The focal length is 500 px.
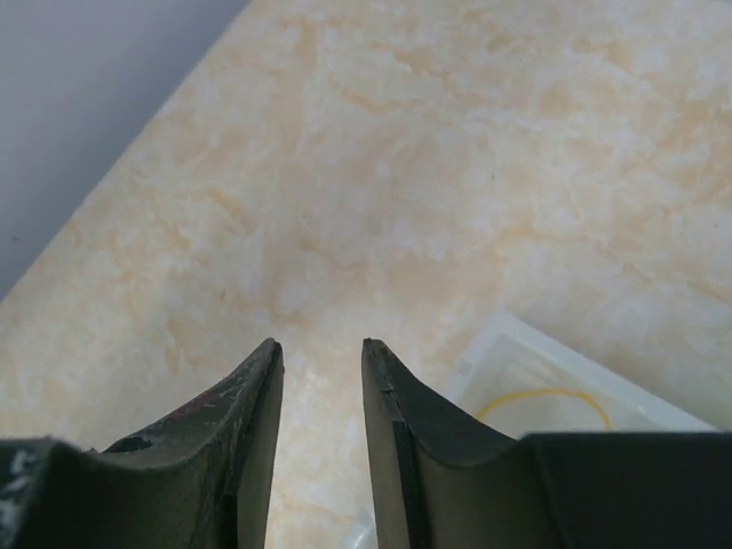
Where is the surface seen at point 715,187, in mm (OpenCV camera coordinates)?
(216, -54, 317)

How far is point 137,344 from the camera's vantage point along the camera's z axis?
16.16 inches

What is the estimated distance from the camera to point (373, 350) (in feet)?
0.42

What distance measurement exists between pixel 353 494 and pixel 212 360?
0.15 metres

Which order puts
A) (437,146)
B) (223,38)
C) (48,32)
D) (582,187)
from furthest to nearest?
(223,38)
(48,32)
(437,146)
(582,187)

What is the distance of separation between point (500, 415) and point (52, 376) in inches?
15.20

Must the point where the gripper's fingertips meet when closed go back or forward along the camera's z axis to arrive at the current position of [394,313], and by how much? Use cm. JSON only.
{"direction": "forward", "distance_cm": 20.4}

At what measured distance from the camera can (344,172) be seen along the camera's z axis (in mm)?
402

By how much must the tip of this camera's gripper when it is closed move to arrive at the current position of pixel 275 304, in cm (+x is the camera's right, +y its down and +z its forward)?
(-5.8, 0.2, 23.5)

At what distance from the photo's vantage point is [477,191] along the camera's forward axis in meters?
0.36

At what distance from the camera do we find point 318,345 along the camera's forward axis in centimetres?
36.2

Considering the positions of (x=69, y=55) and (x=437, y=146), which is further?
(x=69, y=55)

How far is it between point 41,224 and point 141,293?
18.9 cm

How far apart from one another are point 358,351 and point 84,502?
0.32 metres

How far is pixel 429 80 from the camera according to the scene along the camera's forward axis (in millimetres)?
405

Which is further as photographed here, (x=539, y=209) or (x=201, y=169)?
(x=201, y=169)

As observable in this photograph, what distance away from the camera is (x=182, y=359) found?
0.39 metres

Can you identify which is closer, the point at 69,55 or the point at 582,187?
the point at 582,187

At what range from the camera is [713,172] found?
1.051 ft

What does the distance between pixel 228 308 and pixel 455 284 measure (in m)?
0.18

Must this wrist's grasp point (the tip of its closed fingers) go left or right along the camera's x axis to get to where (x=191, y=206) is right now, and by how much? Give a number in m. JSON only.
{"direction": "left", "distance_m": 0.145}

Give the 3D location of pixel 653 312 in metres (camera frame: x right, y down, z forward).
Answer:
(0.172, 0.023, 0.305)

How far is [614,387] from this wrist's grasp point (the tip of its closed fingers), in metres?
0.15

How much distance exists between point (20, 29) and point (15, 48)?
17 mm

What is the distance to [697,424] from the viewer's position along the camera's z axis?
216mm

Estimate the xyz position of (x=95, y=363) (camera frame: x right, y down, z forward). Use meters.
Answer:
(-0.238, 0.078, 0.419)

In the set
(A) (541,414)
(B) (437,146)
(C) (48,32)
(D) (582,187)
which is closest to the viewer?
(A) (541,414)
